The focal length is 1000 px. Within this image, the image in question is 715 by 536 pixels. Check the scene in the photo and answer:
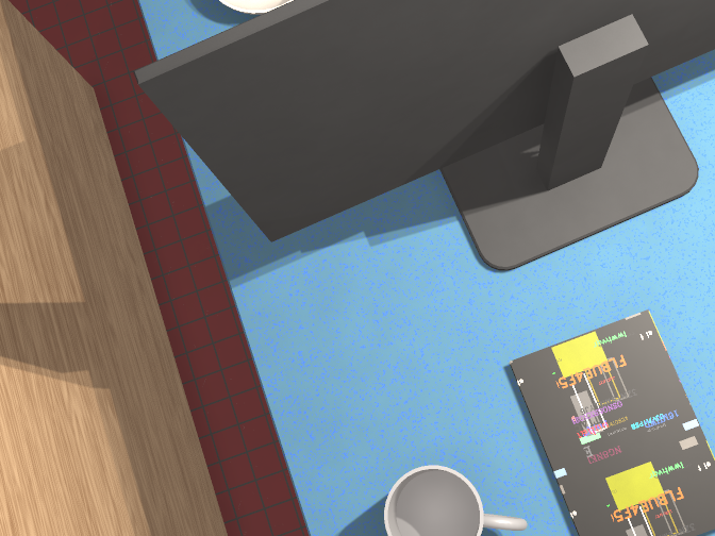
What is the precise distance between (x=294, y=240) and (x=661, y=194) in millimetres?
349

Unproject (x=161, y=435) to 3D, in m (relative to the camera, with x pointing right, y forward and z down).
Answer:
(-0.281, 1.426, 0.240)

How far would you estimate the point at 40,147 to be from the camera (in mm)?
1359

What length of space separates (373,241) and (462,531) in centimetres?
28.0

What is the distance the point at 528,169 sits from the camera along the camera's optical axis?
948 millimetres

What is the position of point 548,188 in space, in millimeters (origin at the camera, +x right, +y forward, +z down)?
(179, 934, -74)

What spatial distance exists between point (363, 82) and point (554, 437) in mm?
419

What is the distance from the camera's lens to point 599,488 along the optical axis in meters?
0.877

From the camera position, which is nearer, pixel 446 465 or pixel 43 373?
pixel 446 465

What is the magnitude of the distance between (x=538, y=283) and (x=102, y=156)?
3.179ft

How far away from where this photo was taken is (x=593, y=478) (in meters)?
0.880

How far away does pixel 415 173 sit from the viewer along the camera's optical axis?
2.704 feet

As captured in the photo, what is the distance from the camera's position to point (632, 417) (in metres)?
0.887

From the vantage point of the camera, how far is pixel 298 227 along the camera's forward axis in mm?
832

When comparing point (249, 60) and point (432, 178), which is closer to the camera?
point (249, 60)

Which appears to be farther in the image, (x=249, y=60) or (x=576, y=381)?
(x=576, y=381)

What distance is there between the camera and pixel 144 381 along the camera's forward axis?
1440mm

